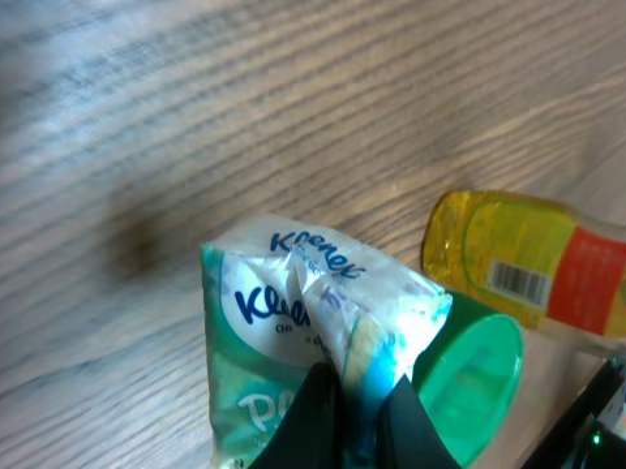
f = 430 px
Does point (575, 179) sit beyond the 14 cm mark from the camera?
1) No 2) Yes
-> 2
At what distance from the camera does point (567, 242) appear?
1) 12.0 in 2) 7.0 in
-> 2
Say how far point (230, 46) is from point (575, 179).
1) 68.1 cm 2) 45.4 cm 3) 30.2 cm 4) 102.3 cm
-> 3
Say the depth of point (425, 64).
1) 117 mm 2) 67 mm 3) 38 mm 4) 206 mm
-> 4
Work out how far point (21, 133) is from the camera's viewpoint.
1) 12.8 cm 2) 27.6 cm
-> 1
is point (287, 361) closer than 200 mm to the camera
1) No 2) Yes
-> 2
